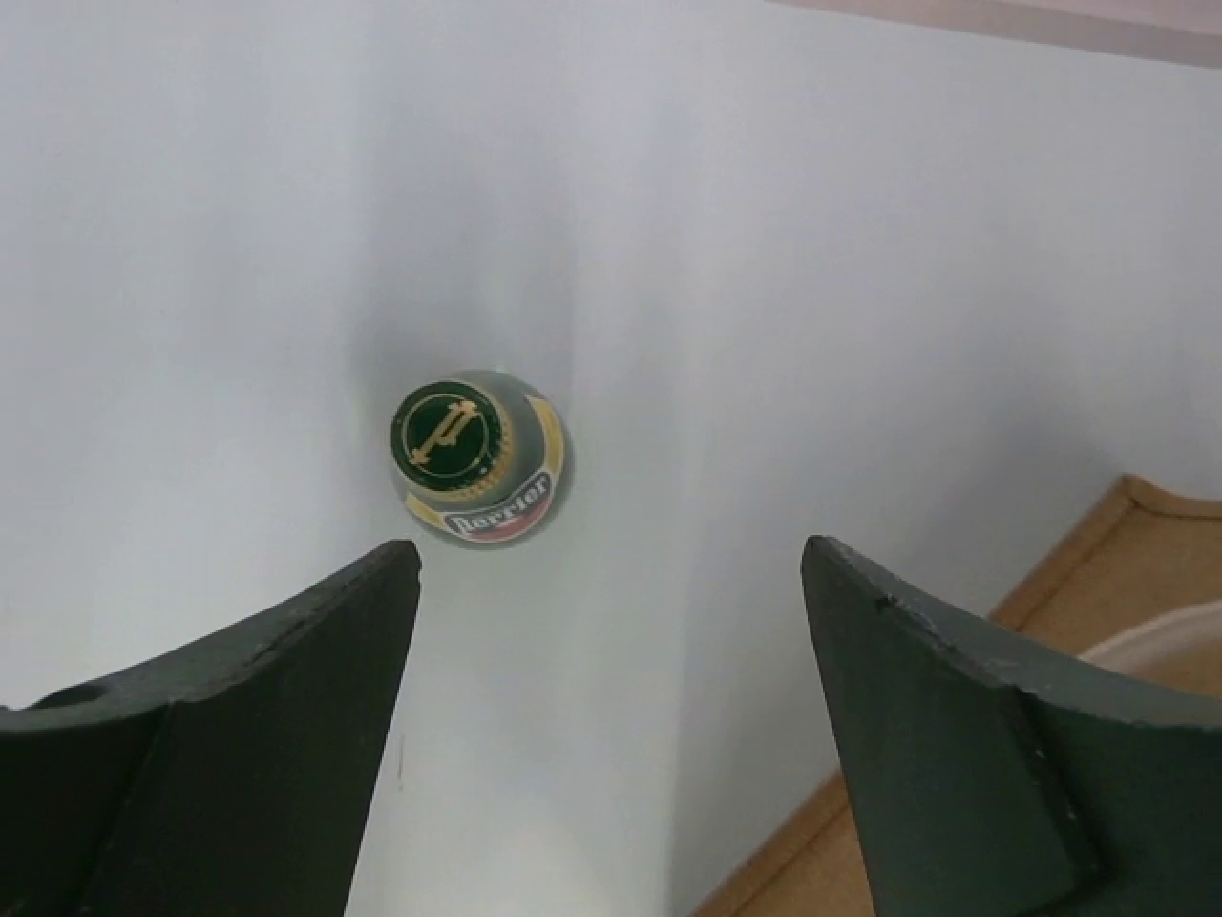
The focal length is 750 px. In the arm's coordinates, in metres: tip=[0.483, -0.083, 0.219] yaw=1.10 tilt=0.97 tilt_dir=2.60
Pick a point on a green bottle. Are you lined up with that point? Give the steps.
Green bottle: at (482, 449)
Where the gripper would land, going straight down: (571, 539)
Offset right in the image ≈ -0.026 m
Offset up in the image ≈ 0.023 m
Image right, in the arm's axes = (cos(yaw), sin(yaw)) = (cos(1.10), sin(1.10)) = (0.454, 0.891)
Image up, in the arm's axes = (-sin(yaw), cos(yaw)) = (-0.891, 0.454)
Move = offset right * image right + offset up * image up = -0.026 * (0.454, 0.891) + 0.023 * (-0.891, 0.454) = (-0.032, -0.013) m
Target = tip + move = (0.483, -0.083) + (-0.032, -0.013) = (0.451, -0.096) m
Distance to move = sqrt((-0.032)^2 + (-0.013)^2) = 0.035 m
Lined up (within 0.02 m)? 0.035 >= 0.02, so no
